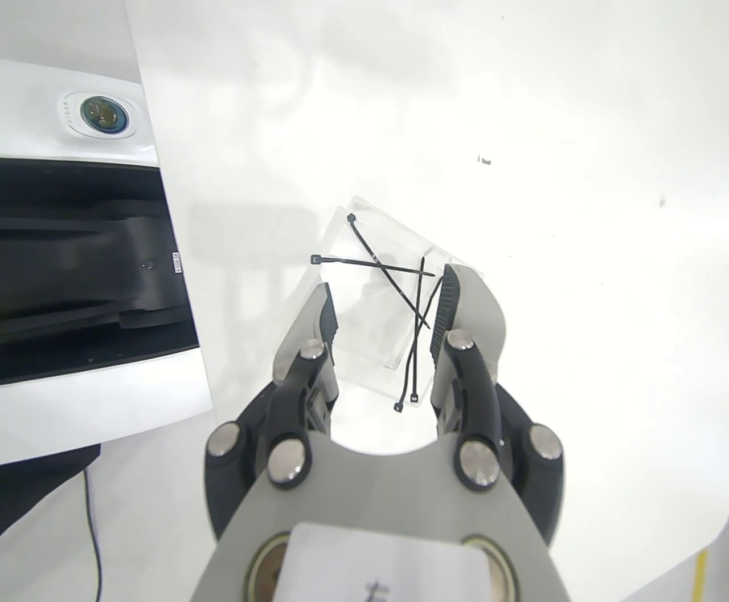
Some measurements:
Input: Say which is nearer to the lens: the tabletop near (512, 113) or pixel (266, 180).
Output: Pixel (266, 180)
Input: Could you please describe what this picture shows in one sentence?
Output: A two-fingered gripper reaches over a white surface towards a clear plastic container with several black cable ties lying across it, while part of a white and black machine is visible on the left.
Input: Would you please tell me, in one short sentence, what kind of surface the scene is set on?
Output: The scene is set on a plain white tabletop.
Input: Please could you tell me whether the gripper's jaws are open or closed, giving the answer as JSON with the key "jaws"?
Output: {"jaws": "open"}
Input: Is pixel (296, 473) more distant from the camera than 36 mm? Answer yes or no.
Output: Yes
